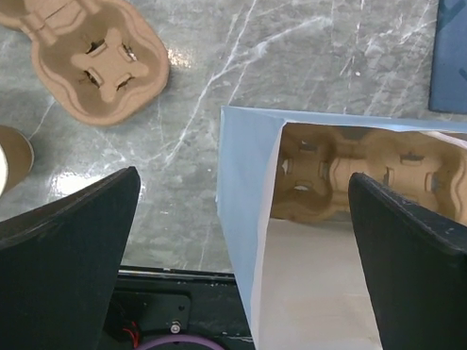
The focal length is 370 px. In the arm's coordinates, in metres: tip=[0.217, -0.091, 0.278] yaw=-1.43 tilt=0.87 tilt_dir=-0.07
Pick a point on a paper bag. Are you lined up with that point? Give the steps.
Paper bag: pixel (287, 279)
Where the gripper would land if it went straight down: (197, 141)
Error right in the picture ~ 0.044 m
Error up in the picture ~ -0.078 m
Picture right, in the arm's axes = (cos(yaw), sin(yaw)) = (cos(-1.43), sin(-1.43)) = (0.140, -0.990)
Picture up, in the arm's axes = (-sin(yaw), cos(yaw)) = (0.990, 0.140)
Move = error right * picture right + error up * picture up = 0.044 * (0.140, -0.990) + (-0.078) * (0.990, 0.140) = (-0.071, -0.054) m
Goal = tip + move = (0.217, -0.091) + (-0.071, -0.054) = (0.146, -0.145) m
Length of the move = sqrt((-0.071)**2 + (-0.054)**2) = 0.089 m
Lined up (within 0.02 m)? 0.089 >= 0.02, so no
